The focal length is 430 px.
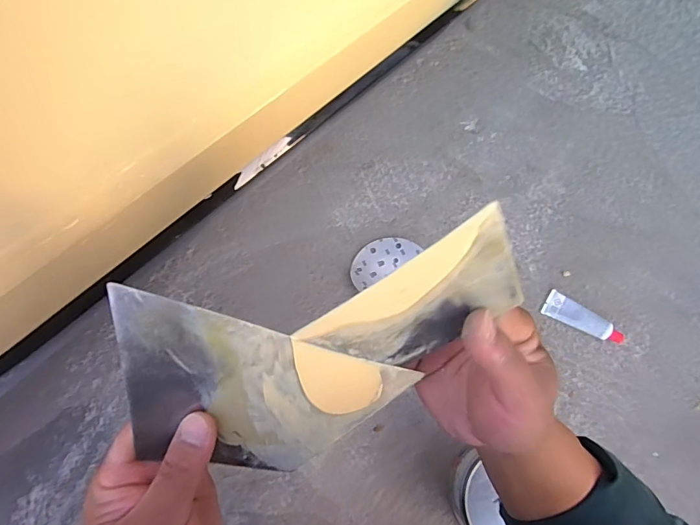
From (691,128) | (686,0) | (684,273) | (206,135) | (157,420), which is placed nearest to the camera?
(157,420)

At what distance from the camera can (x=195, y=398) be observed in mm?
243

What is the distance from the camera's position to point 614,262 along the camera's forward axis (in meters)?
0.735

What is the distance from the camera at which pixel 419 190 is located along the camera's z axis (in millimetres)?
794

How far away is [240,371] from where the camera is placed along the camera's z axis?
24.0 centimetres

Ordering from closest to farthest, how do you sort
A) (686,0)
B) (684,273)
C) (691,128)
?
1. (684,273)
2. (691,128)
3. (686,0)

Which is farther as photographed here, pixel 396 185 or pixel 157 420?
pixel 396 185

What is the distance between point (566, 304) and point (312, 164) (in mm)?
514

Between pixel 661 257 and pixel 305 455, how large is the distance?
2.397 ft

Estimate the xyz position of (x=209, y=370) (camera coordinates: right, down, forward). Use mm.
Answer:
(-78, 60, 236)

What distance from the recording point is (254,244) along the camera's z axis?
0.773 meters

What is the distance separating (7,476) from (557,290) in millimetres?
931

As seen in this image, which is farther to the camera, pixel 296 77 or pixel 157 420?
pixel 296 77

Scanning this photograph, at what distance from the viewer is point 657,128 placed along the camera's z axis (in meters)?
0.817

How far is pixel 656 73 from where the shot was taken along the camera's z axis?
33.79 inches

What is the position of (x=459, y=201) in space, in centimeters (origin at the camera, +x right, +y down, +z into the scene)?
(20.3, -11.3, 78.4)

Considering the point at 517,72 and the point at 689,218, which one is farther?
the point at 517,72

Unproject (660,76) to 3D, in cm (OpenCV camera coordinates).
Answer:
(62.2, -37.2, 85.2)

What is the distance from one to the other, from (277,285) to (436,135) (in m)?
0.420

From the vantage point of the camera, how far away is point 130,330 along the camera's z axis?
0.212m

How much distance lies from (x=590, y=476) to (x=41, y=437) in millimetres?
775

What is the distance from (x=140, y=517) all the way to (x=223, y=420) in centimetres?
6.1

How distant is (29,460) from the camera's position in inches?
26.22
